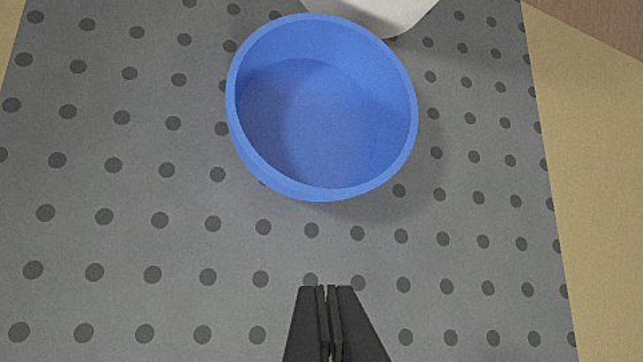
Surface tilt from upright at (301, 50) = 12°
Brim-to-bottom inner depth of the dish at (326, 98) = 1.5 in
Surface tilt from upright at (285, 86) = 90°
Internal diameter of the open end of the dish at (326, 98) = 4.2 in
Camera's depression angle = 68°
